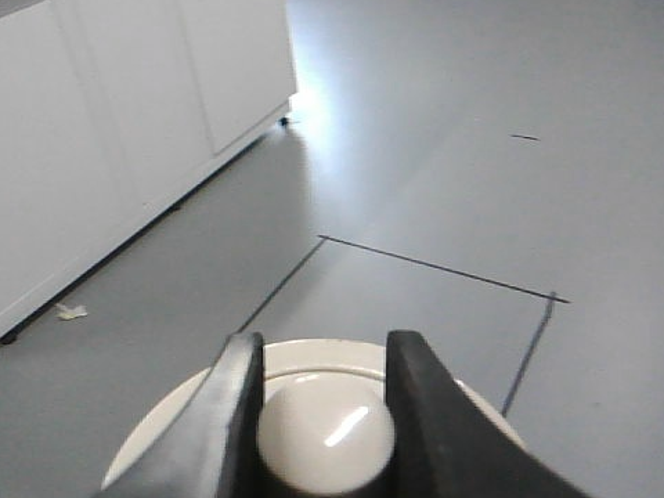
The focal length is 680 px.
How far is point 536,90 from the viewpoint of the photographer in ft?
8.243

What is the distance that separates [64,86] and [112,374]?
0.685 meters

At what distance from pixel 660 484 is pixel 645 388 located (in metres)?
0.220

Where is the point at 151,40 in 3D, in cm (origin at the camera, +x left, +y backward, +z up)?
(48.6, -181.0, 56.2)

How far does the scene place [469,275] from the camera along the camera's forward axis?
1.702 metres

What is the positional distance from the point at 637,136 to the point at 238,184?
50.01 inches

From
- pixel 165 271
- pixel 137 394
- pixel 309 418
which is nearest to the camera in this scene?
pixel 309 418

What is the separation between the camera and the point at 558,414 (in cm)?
135.1

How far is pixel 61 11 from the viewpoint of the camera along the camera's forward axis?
154.6 centimetres

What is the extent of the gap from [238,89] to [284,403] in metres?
2.167

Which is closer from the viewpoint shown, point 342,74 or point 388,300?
point 388,300

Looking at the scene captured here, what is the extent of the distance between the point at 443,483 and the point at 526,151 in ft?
7.223

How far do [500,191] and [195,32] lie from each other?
99.9 cm

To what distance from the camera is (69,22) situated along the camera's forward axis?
157.2cm

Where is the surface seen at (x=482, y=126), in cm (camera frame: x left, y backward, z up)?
(-51.4, -233.5, 42.1)

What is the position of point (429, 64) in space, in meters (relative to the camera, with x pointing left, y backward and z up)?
(-0.405, -2.816, 0.770)

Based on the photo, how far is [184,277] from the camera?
71.05 inches

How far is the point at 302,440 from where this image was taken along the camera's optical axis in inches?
4.06

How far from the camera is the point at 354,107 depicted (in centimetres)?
255.6

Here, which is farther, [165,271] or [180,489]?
[165,271]

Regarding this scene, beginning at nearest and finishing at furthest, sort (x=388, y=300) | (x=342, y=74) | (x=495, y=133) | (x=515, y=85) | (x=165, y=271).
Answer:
(x=388, y=300), (x=165, y=271), (x=495, y=133), (x=515, y=85), (x=342, y=74)

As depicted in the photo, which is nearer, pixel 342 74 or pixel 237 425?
pixel 237 425

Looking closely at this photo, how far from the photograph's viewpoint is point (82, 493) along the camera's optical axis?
1.293 m
